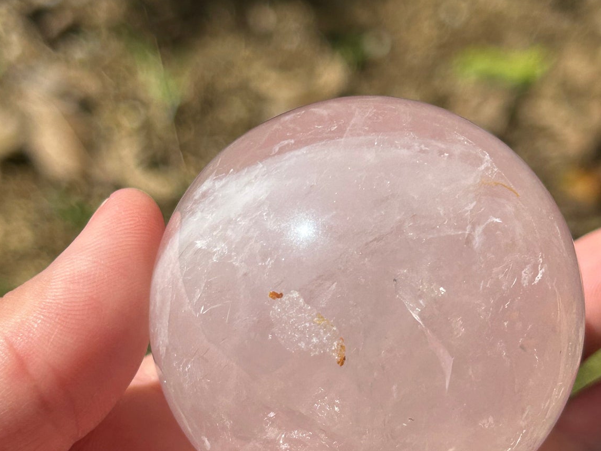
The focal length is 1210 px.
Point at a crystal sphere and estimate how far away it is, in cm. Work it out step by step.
Location: (367, 313)
Edges: (163, 386), (568, 240)
Apparent size = √((568 − 163)² + (386 − 240)²) = 431 px
Real size ≈ 6.1 cm
Distance = focal length × real size / apparent size = 1210 × 6.1 / 431 = 17.1 cm
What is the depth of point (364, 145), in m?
0.175
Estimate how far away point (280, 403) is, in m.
0.170
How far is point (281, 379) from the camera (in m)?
0.169
